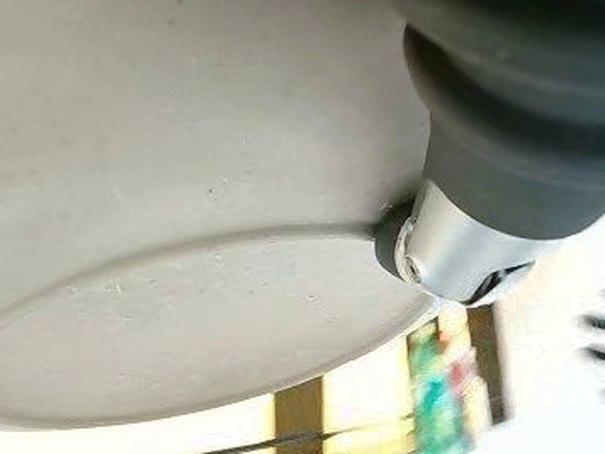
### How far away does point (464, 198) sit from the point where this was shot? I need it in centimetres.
9.8 cm.

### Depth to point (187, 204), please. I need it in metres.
0.092 m.

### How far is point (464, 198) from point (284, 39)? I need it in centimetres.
4.3 cm.

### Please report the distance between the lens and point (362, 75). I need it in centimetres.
9.0 cm.

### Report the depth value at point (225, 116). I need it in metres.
0.087 m.

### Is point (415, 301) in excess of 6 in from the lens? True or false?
True.

